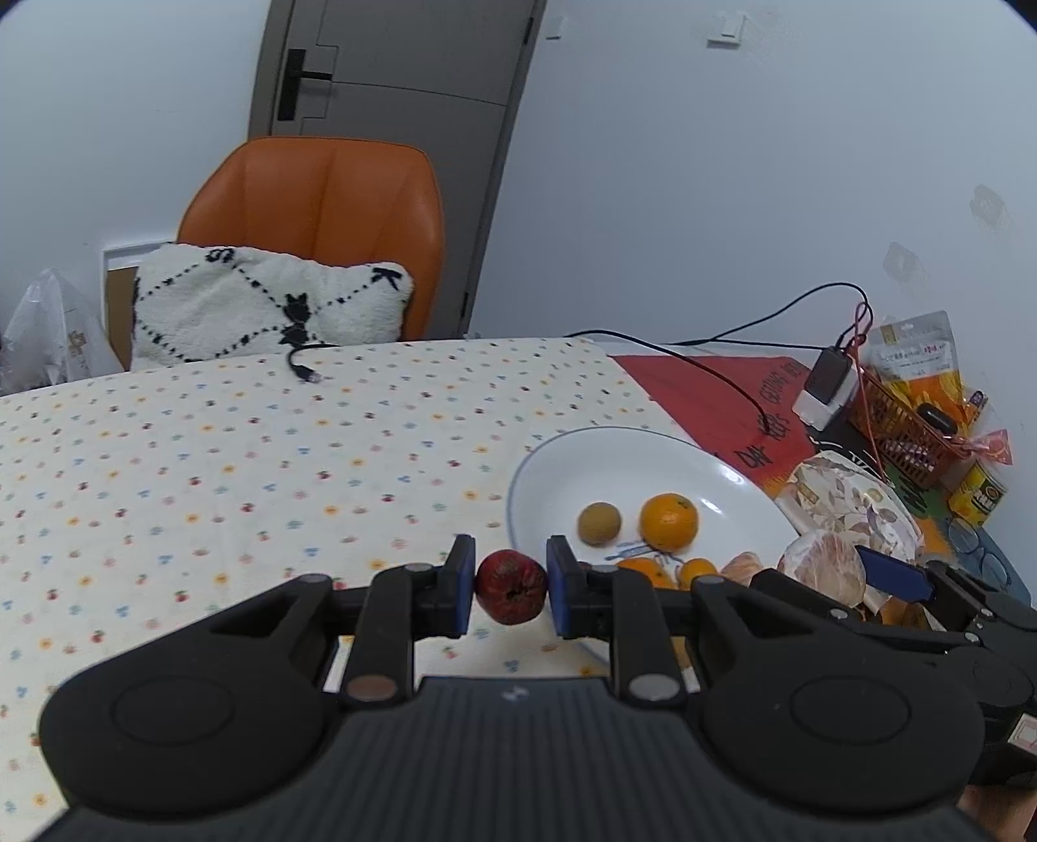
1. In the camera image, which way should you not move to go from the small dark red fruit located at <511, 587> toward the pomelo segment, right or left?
Left.
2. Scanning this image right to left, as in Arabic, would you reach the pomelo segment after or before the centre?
Before.
